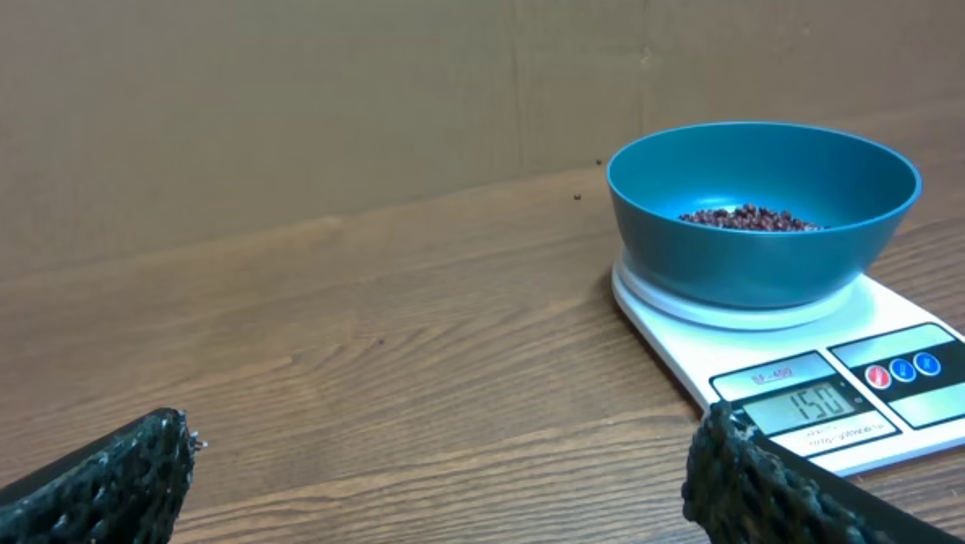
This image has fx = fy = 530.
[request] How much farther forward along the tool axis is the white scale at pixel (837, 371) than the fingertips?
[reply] Roughly 15.6 cm.
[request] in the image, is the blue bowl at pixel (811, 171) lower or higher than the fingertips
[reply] Higher.
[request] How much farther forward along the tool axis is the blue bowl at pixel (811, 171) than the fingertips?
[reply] Roughly 28.3 cm.
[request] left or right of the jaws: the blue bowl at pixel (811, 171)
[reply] Right.
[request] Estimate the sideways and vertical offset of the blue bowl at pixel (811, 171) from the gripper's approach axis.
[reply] Right 25.4 cm, down 3.7 cm.
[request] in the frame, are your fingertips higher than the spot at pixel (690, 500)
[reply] Yes.
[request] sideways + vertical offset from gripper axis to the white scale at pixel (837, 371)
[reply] Right 21.1 cm, down 11.0 cm.
